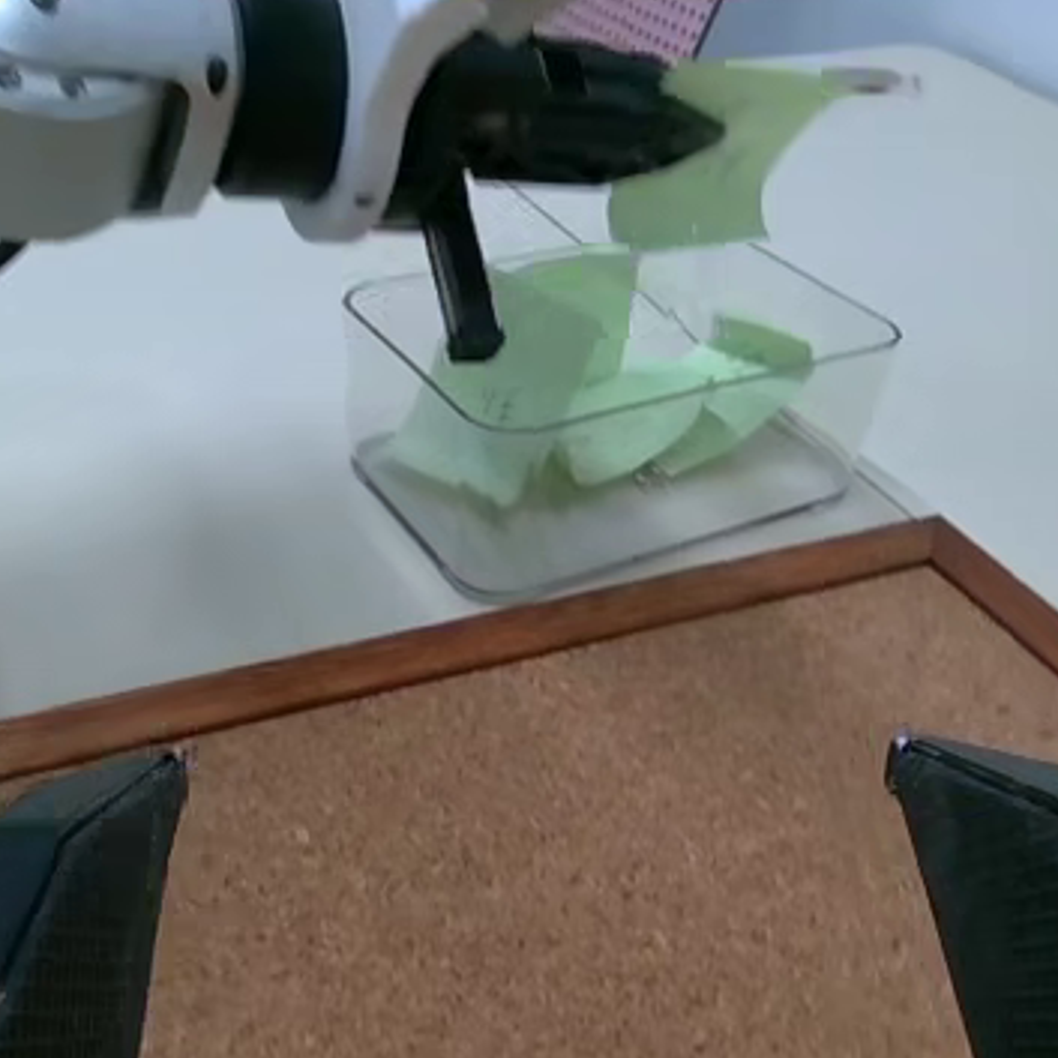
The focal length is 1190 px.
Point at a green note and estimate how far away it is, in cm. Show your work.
Position in the image: (738, 142)
Opposite edges: (656, 247), (774, 67)
Apparent span = sqrt((774 - 656)^2 + (247 - 67)^2) = 215 px
True span: about 6.3 cm
Depth = focal length * true span / apparent span = 1190 * 6.3 / 215 = 34.9 cm
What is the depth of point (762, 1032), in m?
0.218
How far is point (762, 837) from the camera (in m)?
0.253
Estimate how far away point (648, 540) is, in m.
0.356
